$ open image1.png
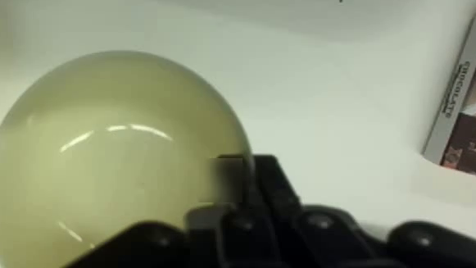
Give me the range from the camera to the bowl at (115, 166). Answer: 20.8 cm
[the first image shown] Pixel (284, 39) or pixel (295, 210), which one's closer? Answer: Pixel (295, 210)
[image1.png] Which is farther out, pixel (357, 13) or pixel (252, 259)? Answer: Pixel (357, 13)
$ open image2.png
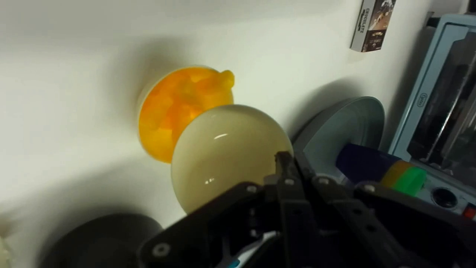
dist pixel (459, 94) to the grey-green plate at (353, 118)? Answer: 19.4 cm
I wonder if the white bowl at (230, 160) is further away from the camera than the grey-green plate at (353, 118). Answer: No
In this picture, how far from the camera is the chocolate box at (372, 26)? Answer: 34.4 cm
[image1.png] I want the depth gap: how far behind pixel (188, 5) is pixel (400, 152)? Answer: 4.7 cm
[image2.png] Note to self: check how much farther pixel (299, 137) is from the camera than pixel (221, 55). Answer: 11.5 cm
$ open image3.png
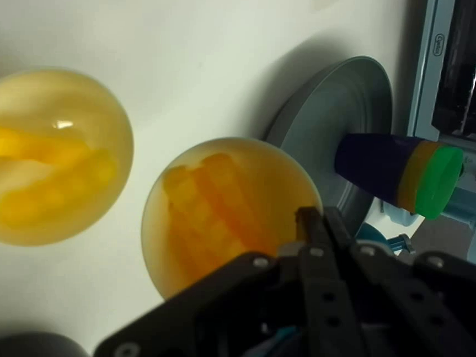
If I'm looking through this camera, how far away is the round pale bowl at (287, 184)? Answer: 16.6 cm
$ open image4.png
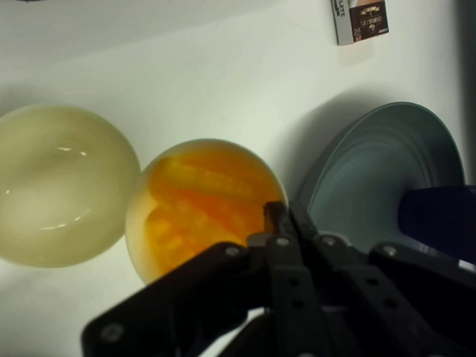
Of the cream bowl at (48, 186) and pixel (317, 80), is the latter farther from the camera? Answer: Yes
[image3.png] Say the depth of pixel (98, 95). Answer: 18.8 cm
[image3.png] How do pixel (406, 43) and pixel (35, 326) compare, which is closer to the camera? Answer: Pixel (35, 326)
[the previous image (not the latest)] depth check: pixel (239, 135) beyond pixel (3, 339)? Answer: Yes
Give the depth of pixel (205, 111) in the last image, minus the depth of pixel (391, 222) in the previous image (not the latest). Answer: -52.3 cm
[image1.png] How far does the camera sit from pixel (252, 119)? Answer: 31.0 cm
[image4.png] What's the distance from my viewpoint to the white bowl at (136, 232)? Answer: 16.6 cm
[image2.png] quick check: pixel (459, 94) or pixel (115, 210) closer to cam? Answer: Pixel (115, 210)
